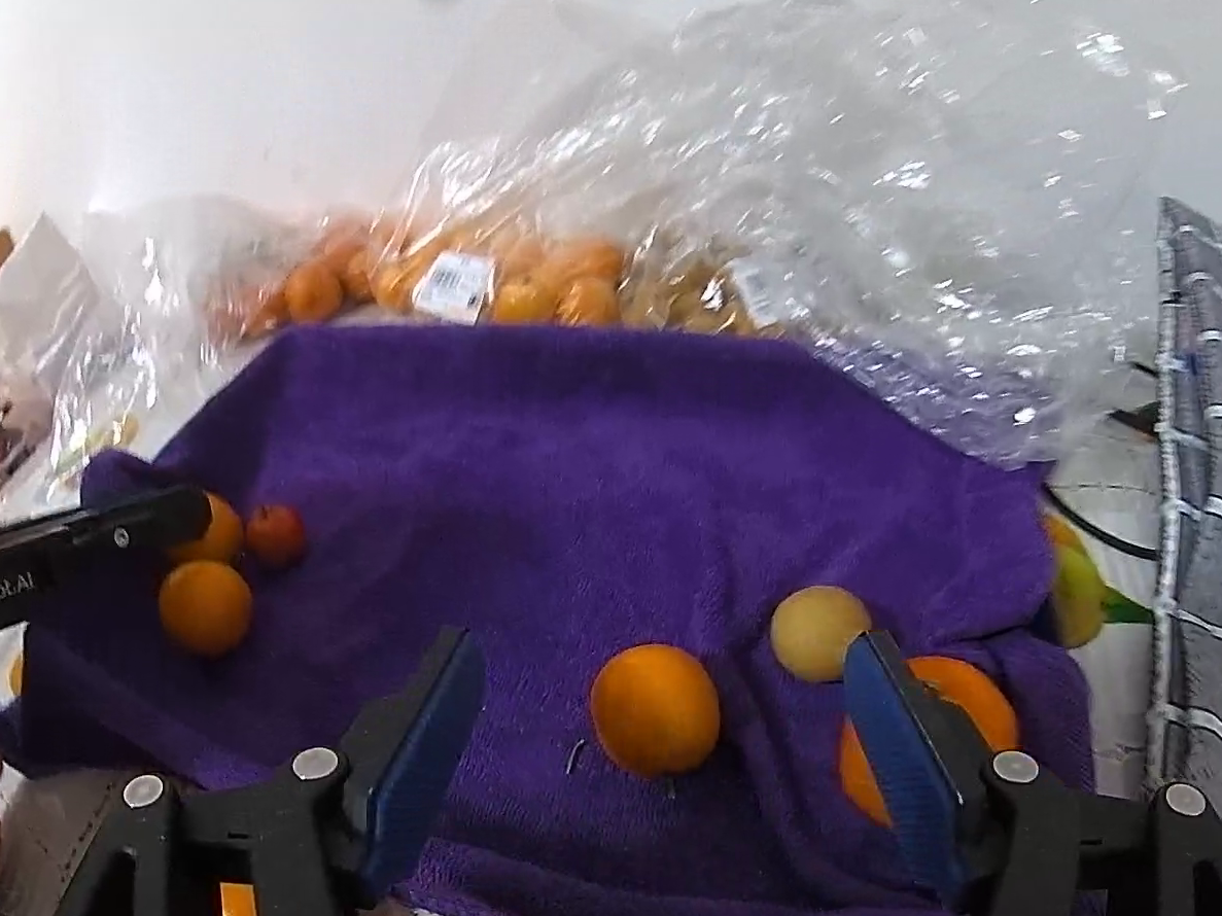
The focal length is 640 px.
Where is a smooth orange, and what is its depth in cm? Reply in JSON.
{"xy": [656, 708], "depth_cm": 13.6}
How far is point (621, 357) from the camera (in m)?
0.253
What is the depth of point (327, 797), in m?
0.064
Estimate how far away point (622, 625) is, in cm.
18.1
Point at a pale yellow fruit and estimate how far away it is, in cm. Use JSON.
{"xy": [821, 634], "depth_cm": 15.4}
